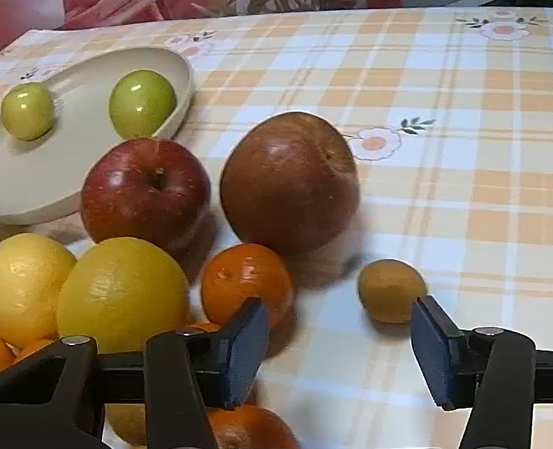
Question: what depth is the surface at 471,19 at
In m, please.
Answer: 0.38m.

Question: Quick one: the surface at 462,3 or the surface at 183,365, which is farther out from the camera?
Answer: The surface at 462,3.

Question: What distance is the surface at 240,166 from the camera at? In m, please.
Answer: 0.23m.

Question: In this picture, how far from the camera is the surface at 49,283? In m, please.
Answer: 0.22m.

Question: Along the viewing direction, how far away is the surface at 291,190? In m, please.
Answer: 0.21m.

